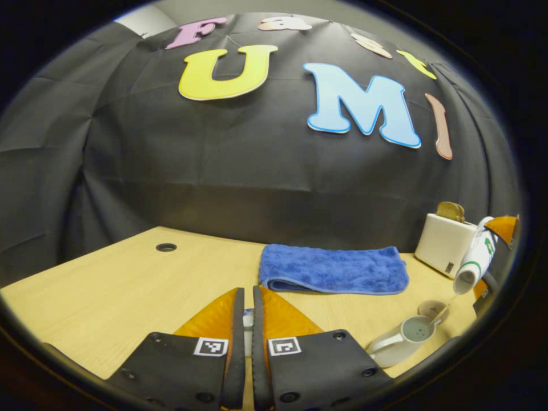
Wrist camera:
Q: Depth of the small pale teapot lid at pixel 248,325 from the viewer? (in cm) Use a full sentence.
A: The camera depth at the small pale teapot lid at pixel 248,325 is 8.4 cm.
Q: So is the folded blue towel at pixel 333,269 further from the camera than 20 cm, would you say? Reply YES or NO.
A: YES
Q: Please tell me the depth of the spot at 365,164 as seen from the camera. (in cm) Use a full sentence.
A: The spot at 365,164 has a depth from the camera of 47.2 cm.
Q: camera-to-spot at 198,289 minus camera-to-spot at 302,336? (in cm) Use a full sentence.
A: The extra depth of the spot at 198,289 over the spot at 302,336 is 20.6 cm.
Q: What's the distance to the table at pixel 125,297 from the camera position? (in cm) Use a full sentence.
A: The camera's distance to the table at pixel 125,297 comes out to 18.7 cm.
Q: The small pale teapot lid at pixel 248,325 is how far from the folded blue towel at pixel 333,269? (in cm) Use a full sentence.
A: The small pale teapot lid at pixel 248,325 lies at a distance from the folded blue towel at pixel 333,269 of about 32.2 cm.
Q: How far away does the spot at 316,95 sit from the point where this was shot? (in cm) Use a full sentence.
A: The distance from the camera to the spot at 316,95 is 45.8 cm.
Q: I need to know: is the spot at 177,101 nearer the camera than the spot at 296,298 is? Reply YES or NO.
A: NO
